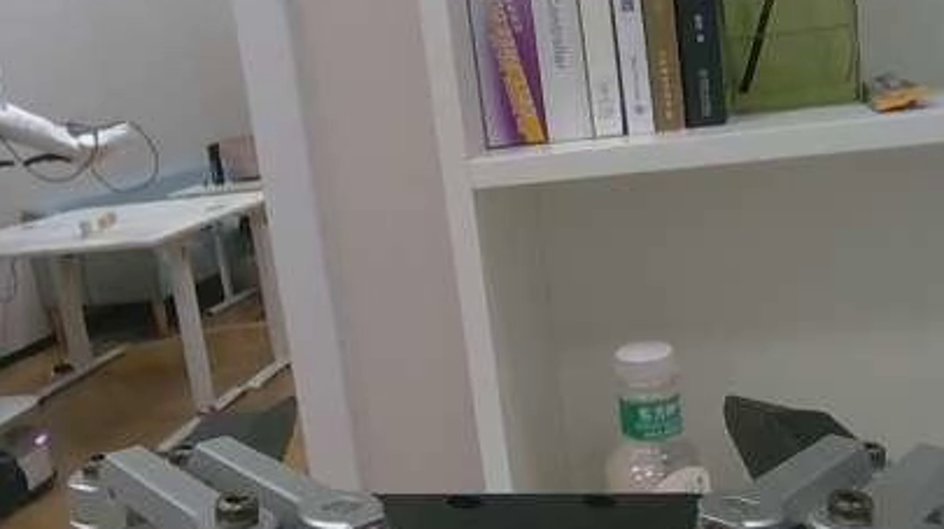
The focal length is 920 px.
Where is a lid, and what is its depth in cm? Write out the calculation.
Pixel: (644, 364)
Opposite edges: (616, 367), (674, 361)
Size in pixels = √((674 - 616)² + (367 - 361)²) = 58 px
True size ≈ 3.8 cm
Depth = focal length · true size / size in pixels = 920 · 3.8 / 58 = 60.3 cm
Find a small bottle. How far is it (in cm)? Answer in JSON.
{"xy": [656, 457], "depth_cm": 60.7}
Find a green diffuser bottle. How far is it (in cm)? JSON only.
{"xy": [805, 52], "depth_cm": 63.6}
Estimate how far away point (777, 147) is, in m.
0.537
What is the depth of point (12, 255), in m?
3.259
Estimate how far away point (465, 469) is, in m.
0.895
